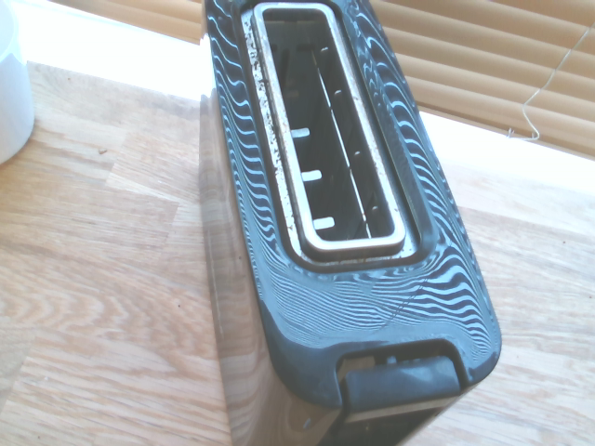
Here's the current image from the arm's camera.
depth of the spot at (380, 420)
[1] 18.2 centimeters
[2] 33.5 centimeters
[1]

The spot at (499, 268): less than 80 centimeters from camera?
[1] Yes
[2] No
[1]

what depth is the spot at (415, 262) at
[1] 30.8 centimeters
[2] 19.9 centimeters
[2]

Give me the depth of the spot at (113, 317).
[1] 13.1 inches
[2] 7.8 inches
[1]

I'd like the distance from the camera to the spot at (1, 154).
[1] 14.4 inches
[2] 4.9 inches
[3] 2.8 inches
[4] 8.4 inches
[1]

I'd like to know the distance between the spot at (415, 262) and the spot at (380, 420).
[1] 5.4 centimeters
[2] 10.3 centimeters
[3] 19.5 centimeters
[1]

